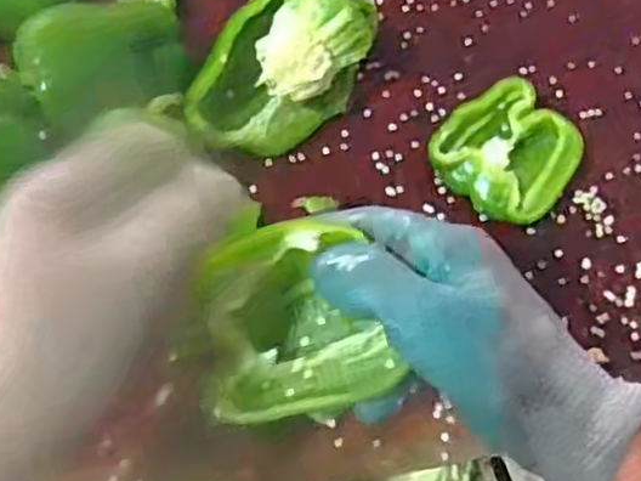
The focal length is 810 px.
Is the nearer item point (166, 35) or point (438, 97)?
point (166, 35)

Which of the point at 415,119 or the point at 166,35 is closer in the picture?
the point at 166,35

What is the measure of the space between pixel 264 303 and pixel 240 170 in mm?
157

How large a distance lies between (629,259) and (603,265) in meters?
0.017

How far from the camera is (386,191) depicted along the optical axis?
1.603ft

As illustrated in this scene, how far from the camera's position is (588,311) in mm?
473

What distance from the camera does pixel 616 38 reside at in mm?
552

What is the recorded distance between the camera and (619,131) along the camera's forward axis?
1.724 feet

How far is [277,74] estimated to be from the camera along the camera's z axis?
0.459 m

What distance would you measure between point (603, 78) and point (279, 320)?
1.029ft

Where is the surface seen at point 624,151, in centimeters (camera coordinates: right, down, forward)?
(18.6, -5.5, 52.0)

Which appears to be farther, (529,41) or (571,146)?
(529,41)

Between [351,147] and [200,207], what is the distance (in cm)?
23.3

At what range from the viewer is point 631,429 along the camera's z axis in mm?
289

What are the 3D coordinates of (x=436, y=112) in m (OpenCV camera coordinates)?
(0.071, -0.080, 0.516)

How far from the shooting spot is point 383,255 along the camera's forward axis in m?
0.314

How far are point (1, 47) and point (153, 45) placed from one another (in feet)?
0.311

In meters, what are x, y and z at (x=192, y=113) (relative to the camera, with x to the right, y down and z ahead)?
(-0.074, -0.072, 0.456)

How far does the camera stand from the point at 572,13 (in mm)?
559

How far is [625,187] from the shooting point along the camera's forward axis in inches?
20.05
